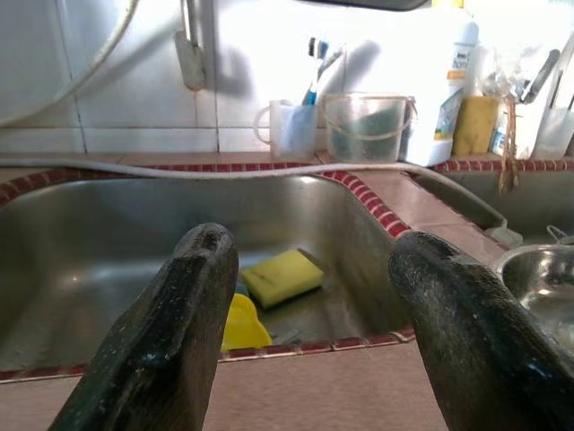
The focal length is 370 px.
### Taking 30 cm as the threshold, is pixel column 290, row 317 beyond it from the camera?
Yes

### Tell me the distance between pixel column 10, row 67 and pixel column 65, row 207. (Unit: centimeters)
20.0 cm

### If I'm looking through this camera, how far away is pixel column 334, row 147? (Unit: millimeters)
486 mm

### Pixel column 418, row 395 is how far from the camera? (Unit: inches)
6.8 in

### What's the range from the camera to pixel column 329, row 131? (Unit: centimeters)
48.5 cm

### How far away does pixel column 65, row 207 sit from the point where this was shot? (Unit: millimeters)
441 mm

